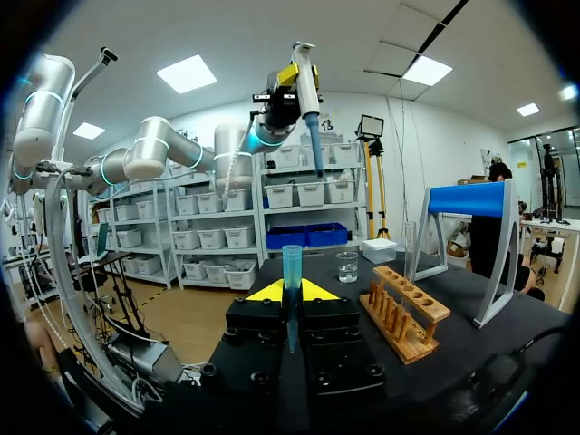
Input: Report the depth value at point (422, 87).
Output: around 197.3 cm
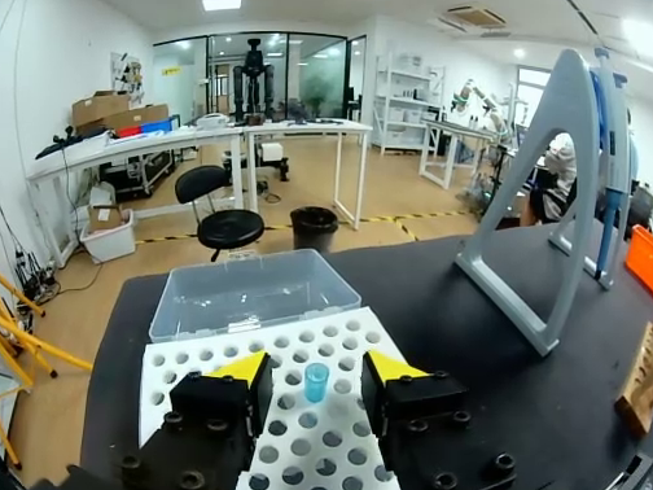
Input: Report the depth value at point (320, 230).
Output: around 144.6 cm
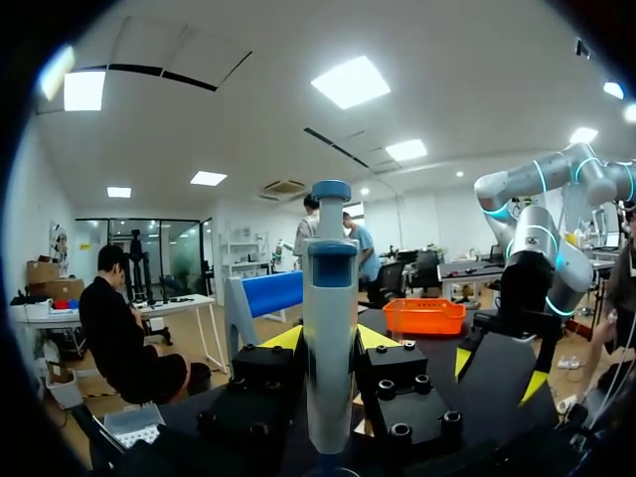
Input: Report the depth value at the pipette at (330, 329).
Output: around 7.1 cm
